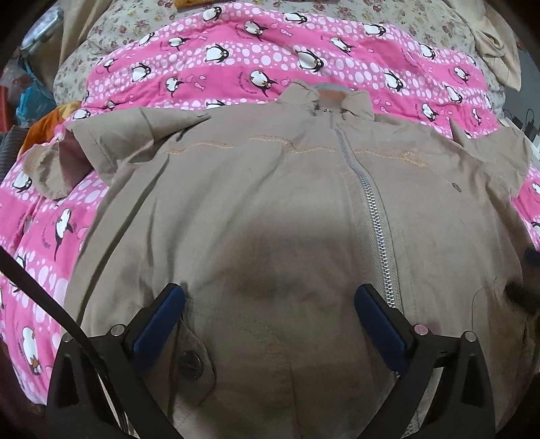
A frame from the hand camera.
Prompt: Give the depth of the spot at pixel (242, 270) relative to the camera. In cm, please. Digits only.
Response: 10.6

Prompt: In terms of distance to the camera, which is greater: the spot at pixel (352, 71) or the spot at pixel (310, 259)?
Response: spot at pixel (352, 71)

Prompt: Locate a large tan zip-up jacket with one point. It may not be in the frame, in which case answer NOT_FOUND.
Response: (263, 209)

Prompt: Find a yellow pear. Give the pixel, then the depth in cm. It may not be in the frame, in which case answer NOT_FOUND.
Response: NOT_FOUND

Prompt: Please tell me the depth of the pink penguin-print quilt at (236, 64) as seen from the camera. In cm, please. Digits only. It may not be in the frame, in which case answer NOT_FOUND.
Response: 30.6

